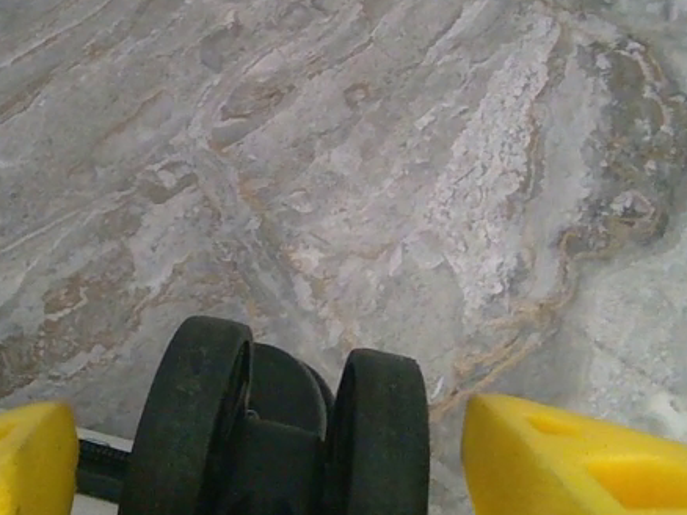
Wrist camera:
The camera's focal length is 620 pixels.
How far would the fingers have to move in a straight line to touch the black twin wheel at pixel (195, 437), in m? 0.016 meters
